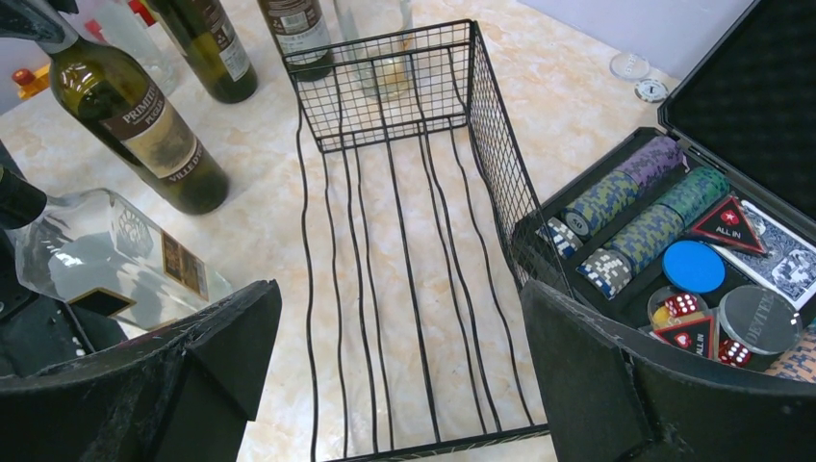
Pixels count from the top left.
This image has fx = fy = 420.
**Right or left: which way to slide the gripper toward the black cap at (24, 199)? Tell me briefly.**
Left, no doubt.

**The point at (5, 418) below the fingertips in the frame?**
Yes.

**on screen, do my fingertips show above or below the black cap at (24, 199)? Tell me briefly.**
In the photo, the fingertips are below the black cap at (24, 199).

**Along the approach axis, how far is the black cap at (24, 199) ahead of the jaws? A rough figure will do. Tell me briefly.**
9 centimetres along the approach axis.

